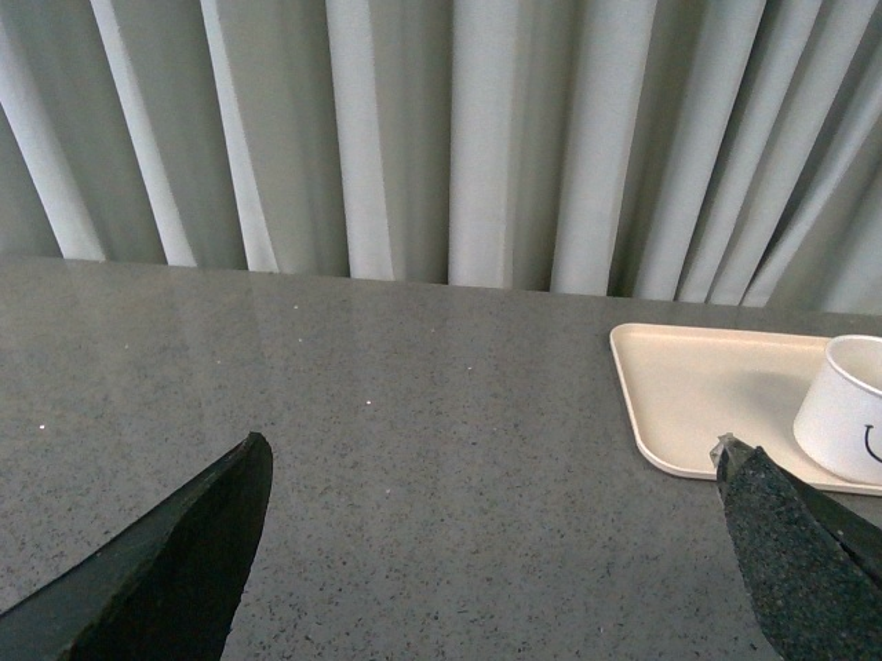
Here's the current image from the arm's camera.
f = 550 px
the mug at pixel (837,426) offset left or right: right by 28 centimeters
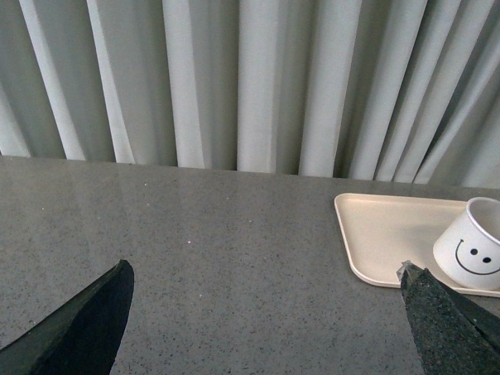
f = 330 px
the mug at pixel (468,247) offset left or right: right by 28 centimeters
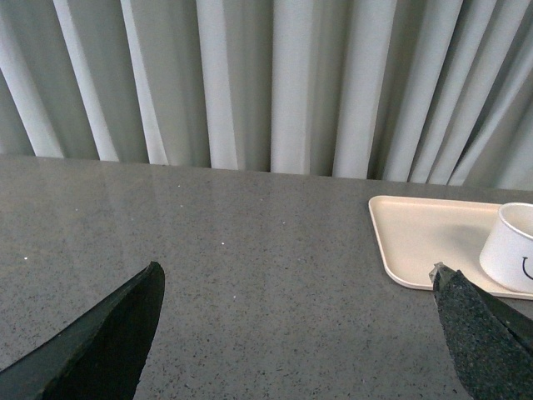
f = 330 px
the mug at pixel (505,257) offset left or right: right by 28 centimeters
